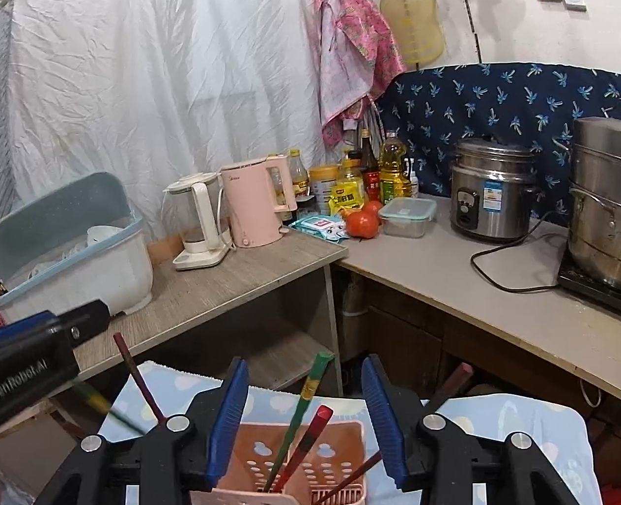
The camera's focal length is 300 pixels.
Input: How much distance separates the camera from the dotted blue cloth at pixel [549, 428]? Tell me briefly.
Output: Estimated at 248 millimetres.
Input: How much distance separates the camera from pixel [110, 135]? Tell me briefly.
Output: Estimated at 661 millimetres.
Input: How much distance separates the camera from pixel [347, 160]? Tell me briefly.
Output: Estimated at 936 millimetres.
